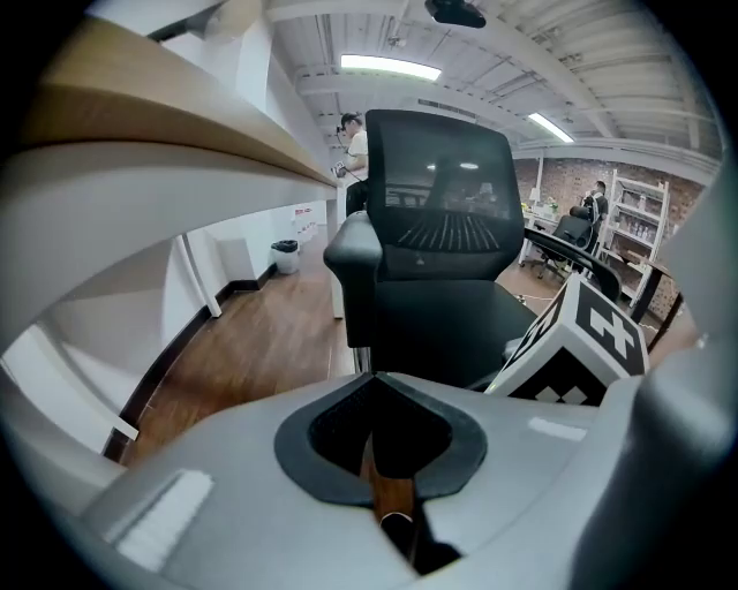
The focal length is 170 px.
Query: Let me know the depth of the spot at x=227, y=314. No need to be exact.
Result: 103 centimeters.
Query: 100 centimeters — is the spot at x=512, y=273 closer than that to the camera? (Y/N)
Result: N.
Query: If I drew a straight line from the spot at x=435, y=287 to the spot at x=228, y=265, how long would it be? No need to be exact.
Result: 150 centimeters.
